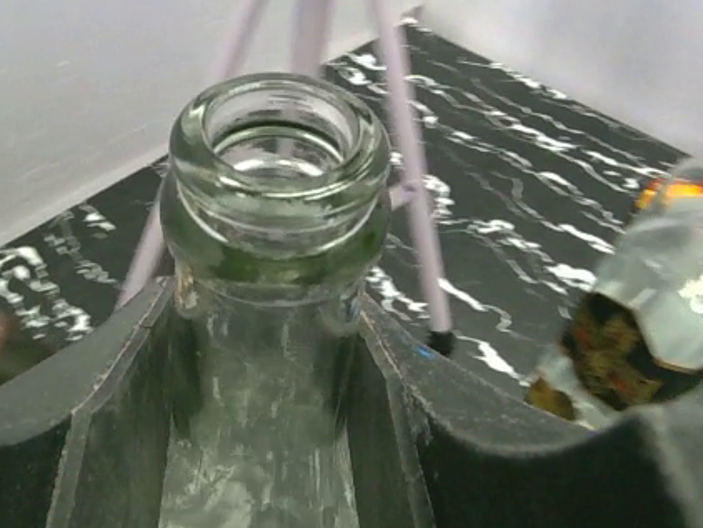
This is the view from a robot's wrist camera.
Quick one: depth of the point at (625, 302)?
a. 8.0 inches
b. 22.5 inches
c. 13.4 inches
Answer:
c
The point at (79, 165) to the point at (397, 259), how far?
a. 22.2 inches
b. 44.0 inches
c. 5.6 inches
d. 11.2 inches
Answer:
d
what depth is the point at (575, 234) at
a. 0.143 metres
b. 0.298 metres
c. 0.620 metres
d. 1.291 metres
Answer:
c
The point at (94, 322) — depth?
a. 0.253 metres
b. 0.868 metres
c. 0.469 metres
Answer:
c
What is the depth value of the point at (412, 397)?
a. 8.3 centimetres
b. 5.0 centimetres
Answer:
a
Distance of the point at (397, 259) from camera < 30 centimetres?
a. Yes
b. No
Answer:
b
